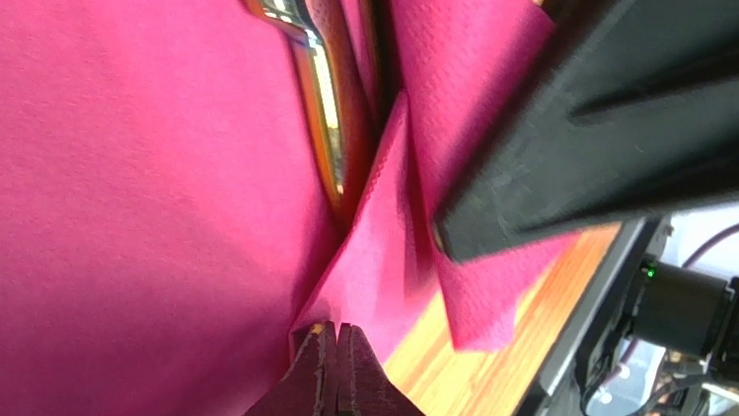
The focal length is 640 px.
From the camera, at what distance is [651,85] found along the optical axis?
0.126 meters

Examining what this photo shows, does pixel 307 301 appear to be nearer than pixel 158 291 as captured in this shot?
No

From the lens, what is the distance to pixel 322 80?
126 mm

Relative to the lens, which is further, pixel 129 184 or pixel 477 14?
pixel 477 14

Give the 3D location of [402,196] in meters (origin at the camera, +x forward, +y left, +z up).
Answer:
(0.153, -0.007, 0.003)

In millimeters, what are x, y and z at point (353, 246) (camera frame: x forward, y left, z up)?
(145, 4, -9)

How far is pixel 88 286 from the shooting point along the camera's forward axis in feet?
0.315

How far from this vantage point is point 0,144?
8.0 cm

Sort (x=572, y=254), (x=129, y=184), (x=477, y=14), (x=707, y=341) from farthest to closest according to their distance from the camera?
(x=707, y=341) > (x=572, y=254) > (x=477, y=14) > (x=129, y=184)

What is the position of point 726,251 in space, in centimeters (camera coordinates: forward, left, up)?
(54.2, -29.6, -3.7)

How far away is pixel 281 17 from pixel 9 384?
0.239ft

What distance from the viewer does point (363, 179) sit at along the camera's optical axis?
14.9 centimetres

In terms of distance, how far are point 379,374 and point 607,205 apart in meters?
0.062

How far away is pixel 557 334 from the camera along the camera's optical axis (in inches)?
16.27

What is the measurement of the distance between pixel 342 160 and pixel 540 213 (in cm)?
4.3

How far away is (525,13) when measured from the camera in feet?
0.409

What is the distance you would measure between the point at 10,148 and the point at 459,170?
0.085 meters

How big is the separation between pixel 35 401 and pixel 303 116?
0.070 meters

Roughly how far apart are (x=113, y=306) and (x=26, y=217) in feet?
0.072

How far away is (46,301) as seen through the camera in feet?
0.297

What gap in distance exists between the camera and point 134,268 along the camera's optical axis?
4.03 inches

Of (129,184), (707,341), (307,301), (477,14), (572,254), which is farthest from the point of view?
(707,341)

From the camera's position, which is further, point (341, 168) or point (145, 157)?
point (341, 168)
